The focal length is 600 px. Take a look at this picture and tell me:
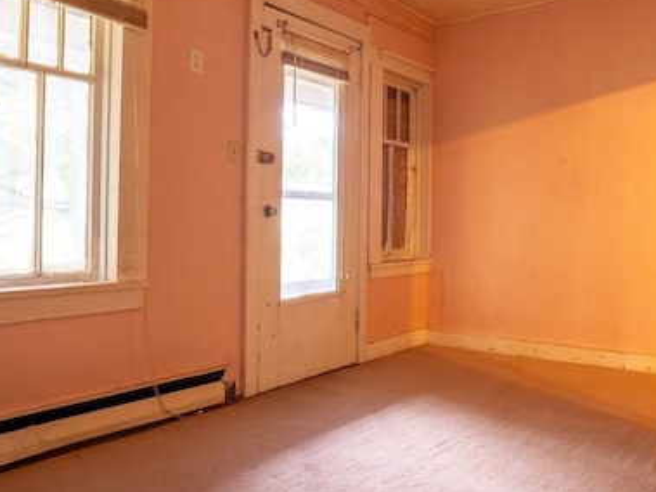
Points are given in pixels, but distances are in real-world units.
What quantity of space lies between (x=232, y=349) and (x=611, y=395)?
2014 mm

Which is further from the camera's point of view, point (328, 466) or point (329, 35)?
point (329, 35)

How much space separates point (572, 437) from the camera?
8.23 ft

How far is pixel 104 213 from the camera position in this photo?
105 inches

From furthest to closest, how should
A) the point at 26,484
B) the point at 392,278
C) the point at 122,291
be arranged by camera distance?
the point at 392,278
the point at 122,291
the point at 26,484

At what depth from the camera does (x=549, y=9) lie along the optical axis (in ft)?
12.9

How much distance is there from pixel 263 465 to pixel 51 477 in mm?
725

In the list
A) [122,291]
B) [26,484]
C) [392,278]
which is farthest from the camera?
[392,278]

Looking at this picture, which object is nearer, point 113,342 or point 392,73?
point 113,342

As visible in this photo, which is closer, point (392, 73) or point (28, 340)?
point (28, 340)

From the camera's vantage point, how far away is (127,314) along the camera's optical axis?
272 cm

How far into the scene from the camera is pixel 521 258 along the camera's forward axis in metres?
4.11

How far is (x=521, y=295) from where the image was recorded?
4.11m

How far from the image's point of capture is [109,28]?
264cm

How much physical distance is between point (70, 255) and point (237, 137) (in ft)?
3.17

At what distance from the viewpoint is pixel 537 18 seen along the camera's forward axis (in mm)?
3980

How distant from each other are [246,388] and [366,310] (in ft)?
3.48

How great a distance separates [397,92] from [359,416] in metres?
2.45

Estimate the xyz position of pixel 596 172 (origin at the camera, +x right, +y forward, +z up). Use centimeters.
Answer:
(177, 375, 48)

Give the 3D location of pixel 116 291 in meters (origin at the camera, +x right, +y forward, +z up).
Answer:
(-0.87, 2.66, -0.19)

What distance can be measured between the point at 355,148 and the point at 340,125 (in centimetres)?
19

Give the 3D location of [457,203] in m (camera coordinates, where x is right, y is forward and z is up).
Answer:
(0.98, 4.41, 0.32)

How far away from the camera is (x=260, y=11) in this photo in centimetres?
316
